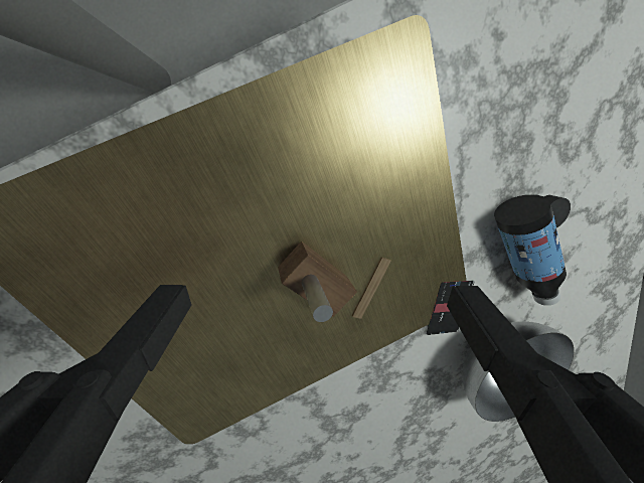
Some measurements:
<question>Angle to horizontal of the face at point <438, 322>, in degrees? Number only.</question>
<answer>0</answer>
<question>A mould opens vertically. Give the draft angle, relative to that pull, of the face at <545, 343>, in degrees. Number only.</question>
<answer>31</answer>
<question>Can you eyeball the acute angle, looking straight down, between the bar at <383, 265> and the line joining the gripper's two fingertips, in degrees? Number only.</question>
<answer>67</answer>
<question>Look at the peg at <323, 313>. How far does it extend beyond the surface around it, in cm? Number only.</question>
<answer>5.1</answer>
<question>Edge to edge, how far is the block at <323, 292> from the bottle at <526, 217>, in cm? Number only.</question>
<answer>18.7</answer>
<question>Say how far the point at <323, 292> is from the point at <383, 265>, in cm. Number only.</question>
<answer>10.8</answer>
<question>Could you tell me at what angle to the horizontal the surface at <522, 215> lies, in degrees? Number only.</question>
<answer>90</answer>
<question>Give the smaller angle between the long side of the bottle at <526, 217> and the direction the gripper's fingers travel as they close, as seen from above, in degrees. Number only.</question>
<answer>55</answer>
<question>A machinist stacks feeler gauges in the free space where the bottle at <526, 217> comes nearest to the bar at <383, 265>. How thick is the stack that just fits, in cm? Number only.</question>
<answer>13.3</answer>
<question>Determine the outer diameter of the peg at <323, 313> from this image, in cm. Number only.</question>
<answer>1.6</answer>
